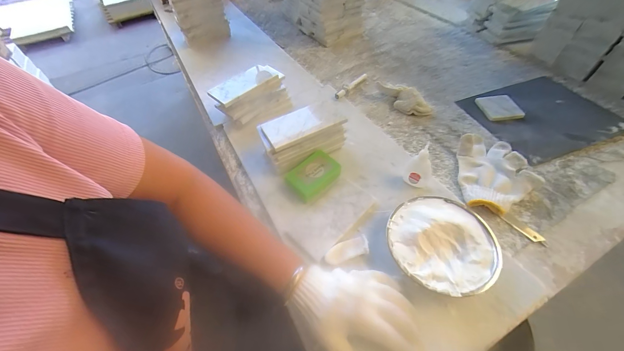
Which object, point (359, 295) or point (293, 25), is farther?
point (293, 25)

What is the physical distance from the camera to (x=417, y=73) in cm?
71.9

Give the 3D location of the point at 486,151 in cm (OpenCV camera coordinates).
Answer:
(34.8, -4.8, 52.8)

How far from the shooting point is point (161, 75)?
1.77 m

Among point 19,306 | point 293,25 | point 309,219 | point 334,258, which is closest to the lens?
point 19,306

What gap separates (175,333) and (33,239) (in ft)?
0.44

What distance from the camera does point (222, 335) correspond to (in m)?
0.41

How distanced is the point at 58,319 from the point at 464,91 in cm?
78.3

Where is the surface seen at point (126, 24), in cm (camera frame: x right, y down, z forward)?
(-142.7, -115.7, 202.7)

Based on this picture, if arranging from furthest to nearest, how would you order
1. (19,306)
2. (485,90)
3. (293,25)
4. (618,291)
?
(618,291) > (293,25) > (485,90) > (19,306)

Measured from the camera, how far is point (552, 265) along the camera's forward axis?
40.4 centimetres

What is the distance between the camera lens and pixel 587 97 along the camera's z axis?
63.2 centimetres

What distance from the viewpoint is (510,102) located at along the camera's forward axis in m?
0.61

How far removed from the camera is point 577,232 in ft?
1.40

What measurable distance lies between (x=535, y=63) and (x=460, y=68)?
0.620 ft

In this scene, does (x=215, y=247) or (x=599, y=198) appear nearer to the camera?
(x=215, y=247)

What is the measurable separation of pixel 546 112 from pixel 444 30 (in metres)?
0.43

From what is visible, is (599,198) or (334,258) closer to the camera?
(334,258)

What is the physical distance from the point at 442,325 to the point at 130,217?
1.262 ft

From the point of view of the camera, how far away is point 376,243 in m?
0.42

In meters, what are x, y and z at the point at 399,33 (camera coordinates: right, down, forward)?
(0.280, -0.453, 0.843)

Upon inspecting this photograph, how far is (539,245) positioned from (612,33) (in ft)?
1.75

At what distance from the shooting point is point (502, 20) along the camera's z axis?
0.73 meters
